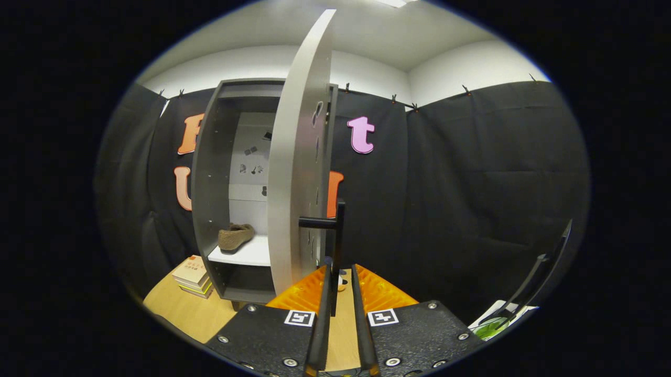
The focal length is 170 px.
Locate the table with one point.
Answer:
(180,312)

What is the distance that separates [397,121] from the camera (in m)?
0.935

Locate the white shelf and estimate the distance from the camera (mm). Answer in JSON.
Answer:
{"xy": [255, 254], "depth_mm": 445}

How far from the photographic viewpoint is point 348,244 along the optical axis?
90.8 centimetres

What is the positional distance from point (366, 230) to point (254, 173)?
659 millimetres

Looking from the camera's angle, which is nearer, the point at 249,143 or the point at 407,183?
the point at 249,143

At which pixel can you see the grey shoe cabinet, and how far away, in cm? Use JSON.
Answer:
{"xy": [208, 172], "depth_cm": 40.0}

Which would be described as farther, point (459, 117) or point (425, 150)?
point (425, 150)

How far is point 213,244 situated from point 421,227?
0.975m

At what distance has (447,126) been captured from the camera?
0.732 meters

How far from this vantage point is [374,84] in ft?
3.716

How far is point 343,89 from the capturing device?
33.47 inches

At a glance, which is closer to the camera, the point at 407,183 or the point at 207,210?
the point at 207,210

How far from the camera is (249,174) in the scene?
0.626 m

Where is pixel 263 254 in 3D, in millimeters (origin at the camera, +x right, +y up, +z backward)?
(-232, -207, -456)

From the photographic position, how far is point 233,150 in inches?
23.31

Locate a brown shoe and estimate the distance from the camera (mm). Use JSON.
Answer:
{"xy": [235, 236], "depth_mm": 435}

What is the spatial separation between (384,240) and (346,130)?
0.740 m

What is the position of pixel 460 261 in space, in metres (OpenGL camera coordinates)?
(0.590, -0.373, -0.638)

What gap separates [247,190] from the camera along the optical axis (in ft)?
2.049

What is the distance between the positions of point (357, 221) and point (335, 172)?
1.063ft
